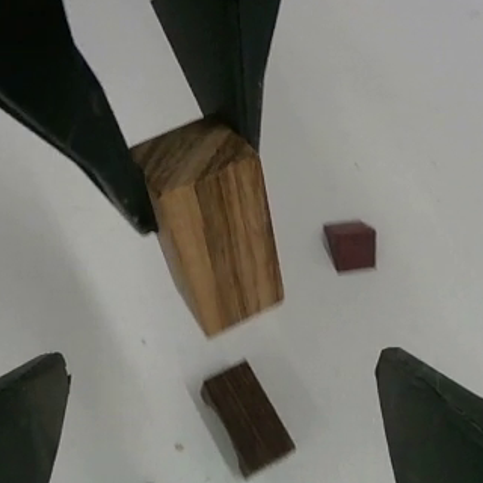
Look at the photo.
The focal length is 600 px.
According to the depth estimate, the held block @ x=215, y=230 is 6.7in from the camera.
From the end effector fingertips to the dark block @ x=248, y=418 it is 7.9in.
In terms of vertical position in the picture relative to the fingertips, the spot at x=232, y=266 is further up.
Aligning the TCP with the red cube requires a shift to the right.
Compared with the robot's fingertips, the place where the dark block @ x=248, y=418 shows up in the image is lower.
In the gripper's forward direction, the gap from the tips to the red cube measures 8.2in.
